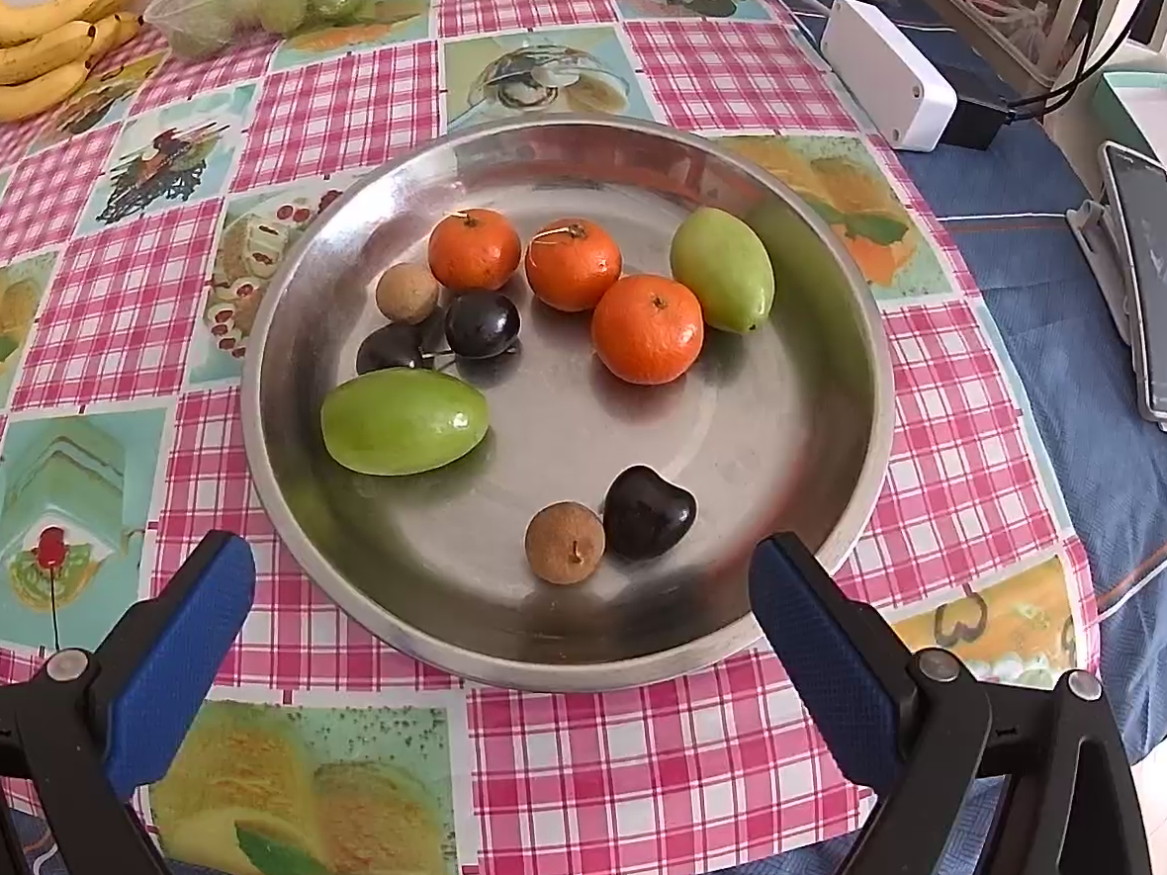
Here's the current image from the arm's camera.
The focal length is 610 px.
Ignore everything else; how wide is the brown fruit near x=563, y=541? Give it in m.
0.024 m
